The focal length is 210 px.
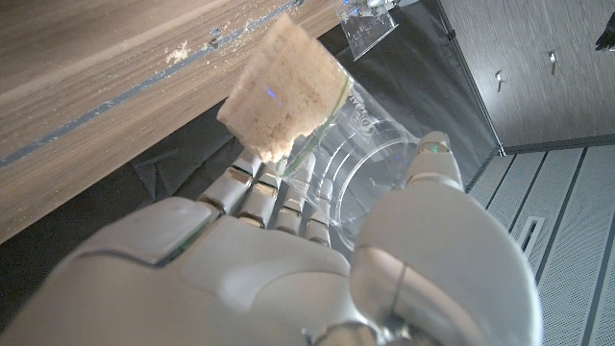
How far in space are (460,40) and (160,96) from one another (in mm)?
2229

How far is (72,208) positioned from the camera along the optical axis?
0.44 metres

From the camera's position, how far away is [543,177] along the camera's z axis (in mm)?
1635

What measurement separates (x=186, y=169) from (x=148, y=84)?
0.29 m

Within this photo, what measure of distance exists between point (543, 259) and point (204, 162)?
1837 millimetres

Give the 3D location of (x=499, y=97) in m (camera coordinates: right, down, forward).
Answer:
(1.590, -0.649, 1.805)

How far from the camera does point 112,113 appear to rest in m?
0.27

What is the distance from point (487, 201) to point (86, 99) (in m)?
2.28

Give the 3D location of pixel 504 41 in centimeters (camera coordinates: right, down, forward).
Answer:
(144.1, -95.3, 158.7)

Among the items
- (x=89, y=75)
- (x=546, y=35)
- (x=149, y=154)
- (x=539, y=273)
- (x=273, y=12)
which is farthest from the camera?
(x=546, y=35)

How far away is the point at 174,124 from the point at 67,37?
0.33 metres

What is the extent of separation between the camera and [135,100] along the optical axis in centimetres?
27.7

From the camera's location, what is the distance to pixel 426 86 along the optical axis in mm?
869

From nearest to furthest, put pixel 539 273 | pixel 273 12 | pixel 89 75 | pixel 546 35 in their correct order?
1. pixel 89 75
2. pixel 273 12
3. pixel 539 273
4. pixel 546 35

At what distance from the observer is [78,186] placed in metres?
0.39

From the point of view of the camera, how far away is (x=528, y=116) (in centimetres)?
176.8

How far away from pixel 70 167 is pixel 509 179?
8.206 ft

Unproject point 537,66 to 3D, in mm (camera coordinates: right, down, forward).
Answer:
(1654, -768, 1560)

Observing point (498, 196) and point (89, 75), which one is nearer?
point (89, 75)

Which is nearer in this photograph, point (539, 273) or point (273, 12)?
point (273, 12)

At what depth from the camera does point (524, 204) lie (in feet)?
5.11

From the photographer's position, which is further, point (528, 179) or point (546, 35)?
point (528, 179)

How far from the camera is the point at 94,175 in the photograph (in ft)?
1.30
